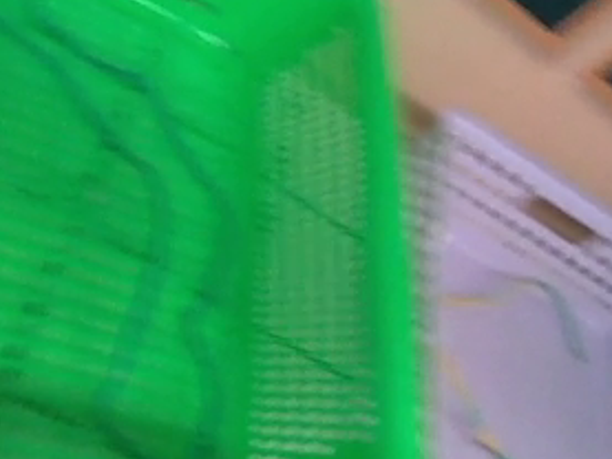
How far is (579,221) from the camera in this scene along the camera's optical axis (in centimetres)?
58.9

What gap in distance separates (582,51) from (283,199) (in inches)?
9.65

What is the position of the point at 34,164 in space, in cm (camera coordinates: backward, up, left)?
(-42.1, 3.2, 13.2)

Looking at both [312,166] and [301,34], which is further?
[301,34]

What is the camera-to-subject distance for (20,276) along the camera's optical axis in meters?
0.387

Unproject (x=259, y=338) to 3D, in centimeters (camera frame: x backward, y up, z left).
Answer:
(-43.5, -5.5, 2.4)

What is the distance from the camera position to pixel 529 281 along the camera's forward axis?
0.629 m

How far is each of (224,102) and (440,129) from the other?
127 millimetres

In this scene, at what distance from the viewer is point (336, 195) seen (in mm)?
445

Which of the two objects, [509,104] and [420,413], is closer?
[420,413]

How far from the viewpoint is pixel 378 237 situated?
414 millimetres

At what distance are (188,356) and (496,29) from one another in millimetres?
313

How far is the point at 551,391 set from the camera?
1.946 feet

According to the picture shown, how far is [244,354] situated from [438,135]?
0.182 meters

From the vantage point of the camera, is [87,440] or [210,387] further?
[210,387]

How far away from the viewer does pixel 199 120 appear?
0.505 metres

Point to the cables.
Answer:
[166, 215]

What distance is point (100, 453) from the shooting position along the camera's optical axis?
369 mm
